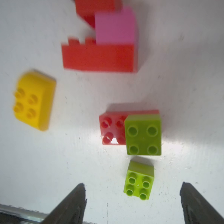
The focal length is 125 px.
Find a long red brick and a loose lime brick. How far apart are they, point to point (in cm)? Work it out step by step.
Long red brick: pixel (113, 127), depth ≈ 13.0 cm
Loose lime brick: pixel (139, 181), depth ≈ 14.4 cm
Gap across the image ≈ 6.5 cm
Depth gap = 14.4 − 13.0 = 1.4 cm
Total distance = √(gap across the image² + depth gap²) = √(6.5² + 1.4²) = 6.6 cm
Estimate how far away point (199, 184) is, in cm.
15.1
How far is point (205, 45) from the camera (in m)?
0.115
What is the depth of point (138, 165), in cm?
15.2
